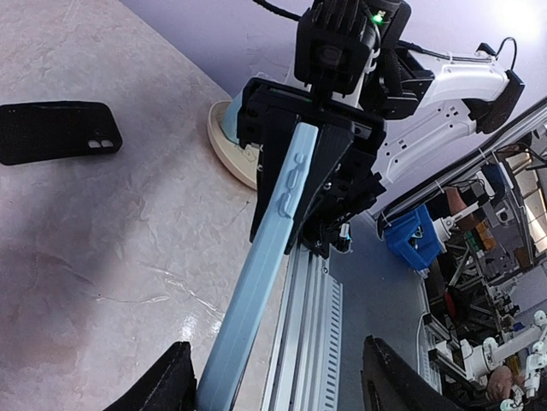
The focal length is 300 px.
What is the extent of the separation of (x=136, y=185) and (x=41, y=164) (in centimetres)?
11.3

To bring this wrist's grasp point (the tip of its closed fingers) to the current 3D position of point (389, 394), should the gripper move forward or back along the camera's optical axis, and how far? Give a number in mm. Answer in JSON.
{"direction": "back", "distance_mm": 23}

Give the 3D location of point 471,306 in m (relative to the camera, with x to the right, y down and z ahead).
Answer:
(2.139, 1.093, 2.674)

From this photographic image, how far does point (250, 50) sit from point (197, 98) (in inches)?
7.96

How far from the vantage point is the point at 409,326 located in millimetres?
637

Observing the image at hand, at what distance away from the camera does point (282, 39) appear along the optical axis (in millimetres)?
585

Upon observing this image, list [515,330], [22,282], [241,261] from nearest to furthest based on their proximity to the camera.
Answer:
[22,282], [241,261], [515,330]

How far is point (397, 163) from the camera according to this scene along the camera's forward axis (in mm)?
483

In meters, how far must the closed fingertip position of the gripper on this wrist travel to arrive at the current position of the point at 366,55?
0.129

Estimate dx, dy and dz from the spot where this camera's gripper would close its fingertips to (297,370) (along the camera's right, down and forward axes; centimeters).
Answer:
(2.8, 15.4, 24.6)

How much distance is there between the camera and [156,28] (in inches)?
23.09

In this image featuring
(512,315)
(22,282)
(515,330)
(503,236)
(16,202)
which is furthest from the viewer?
(503,236)

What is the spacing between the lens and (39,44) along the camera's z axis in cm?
29.0

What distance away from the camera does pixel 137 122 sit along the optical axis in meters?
0.370

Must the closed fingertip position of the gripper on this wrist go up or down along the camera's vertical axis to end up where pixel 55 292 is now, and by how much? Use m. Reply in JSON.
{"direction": "down", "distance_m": 0.020}

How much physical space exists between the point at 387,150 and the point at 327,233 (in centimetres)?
18.6

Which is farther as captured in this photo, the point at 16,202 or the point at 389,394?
the point at 16,202

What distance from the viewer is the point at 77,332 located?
0.194 m

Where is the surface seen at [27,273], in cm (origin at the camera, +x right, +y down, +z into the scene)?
(-20.1, 5.5, 18.5)

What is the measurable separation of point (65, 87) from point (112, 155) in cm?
12.1

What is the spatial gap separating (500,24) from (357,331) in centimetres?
71.5

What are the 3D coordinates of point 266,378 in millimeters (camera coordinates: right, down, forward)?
(-9, 194, 302)

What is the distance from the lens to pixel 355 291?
21.22 inches

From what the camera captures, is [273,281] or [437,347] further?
[437,347]

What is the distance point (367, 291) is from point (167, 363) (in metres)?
0.559

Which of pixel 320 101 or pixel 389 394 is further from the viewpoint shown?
pixel 320 101

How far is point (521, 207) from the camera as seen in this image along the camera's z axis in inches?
20.39
